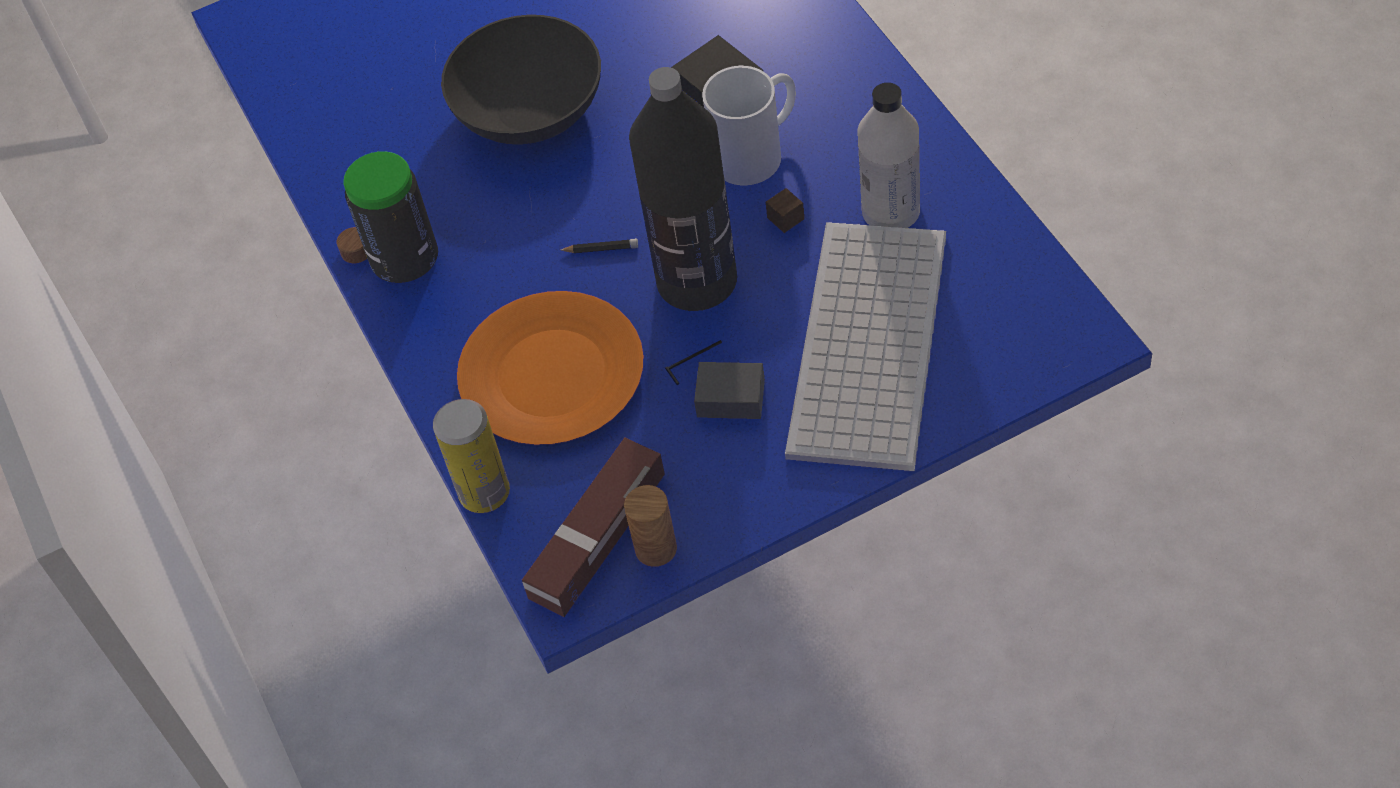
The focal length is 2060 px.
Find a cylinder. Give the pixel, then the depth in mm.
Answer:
[650,525], 1961 mm

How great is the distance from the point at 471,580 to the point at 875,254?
1039mm

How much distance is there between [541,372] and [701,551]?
0.923ft

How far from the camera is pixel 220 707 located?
2172mm

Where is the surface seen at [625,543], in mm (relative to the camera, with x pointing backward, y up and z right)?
(-2044, -148, -74)

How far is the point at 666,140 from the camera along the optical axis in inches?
78.66

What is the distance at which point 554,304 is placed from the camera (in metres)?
2.207

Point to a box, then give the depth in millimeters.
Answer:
(591, 528), 2011 millimeters

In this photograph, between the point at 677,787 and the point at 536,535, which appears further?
the point at 677,787

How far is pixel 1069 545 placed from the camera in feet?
9.612

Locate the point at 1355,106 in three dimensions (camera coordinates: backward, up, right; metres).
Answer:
(-3.339, 0.465, 1.061)

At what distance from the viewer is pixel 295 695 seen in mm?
2915

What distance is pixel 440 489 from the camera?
309.0 cm

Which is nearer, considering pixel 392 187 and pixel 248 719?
pixel 392 187

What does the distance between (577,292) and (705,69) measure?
33.5 cm

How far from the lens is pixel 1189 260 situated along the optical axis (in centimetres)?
319.6

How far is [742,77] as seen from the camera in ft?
7.413

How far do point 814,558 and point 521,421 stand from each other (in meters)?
0.924

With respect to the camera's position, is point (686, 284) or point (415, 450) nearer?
point (686, 284)
